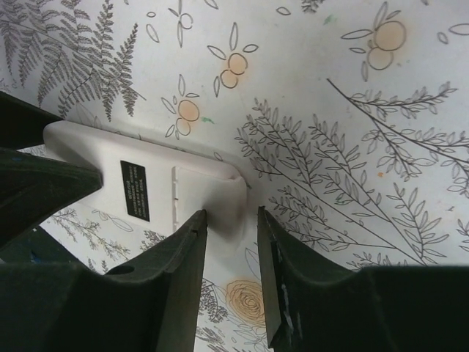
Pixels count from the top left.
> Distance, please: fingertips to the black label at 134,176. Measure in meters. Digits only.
0.059
